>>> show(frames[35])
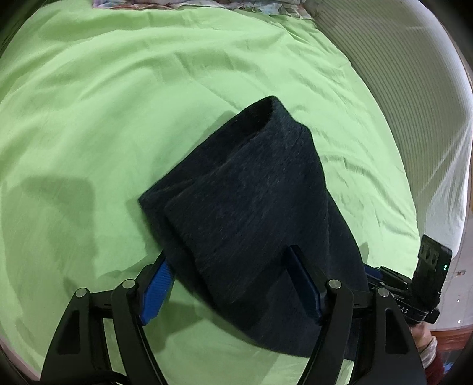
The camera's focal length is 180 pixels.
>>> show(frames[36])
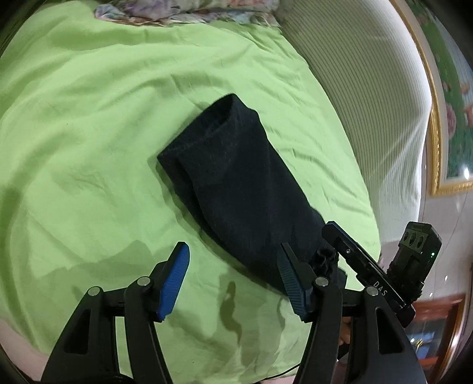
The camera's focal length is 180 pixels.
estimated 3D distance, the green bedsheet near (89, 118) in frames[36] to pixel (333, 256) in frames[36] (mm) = 444
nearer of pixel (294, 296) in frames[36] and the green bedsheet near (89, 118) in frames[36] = pixel (294, 296) in frames[36]
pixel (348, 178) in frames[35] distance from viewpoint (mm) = 189
